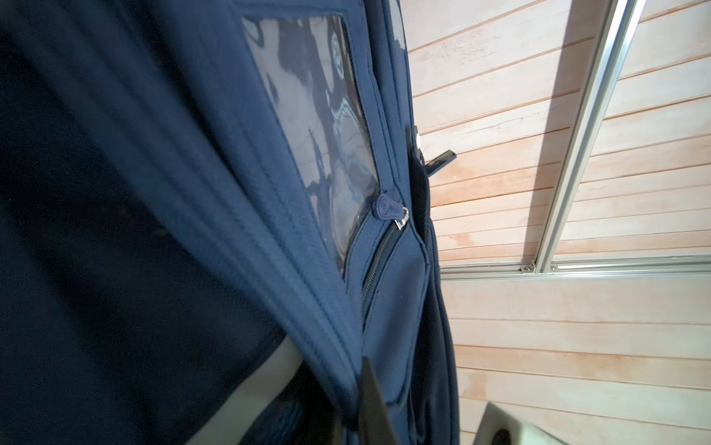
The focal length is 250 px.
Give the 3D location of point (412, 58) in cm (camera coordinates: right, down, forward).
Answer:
(10.7, -26.7, 41.8)

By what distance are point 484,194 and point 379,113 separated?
0.559 meters

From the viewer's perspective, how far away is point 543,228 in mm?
653

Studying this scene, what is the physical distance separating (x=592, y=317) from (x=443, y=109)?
0.649m

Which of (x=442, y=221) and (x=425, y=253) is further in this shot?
(x=442, y=221)

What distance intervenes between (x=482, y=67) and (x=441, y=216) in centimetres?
34.4

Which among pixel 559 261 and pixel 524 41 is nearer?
pixel 524 41

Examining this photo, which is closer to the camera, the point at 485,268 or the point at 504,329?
the point at 504,329

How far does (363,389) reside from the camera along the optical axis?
0.075 meters

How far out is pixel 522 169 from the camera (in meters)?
0.540

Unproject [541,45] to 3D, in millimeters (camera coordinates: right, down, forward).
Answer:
(298, -264, 383)

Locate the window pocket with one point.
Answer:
[320,115]

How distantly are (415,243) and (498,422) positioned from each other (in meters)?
0.098

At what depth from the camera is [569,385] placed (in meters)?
0.591

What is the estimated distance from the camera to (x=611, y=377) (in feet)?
1.882

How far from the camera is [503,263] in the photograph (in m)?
0.775

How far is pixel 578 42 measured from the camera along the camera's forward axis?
374mm

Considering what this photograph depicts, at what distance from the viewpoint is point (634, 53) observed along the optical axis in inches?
14.68
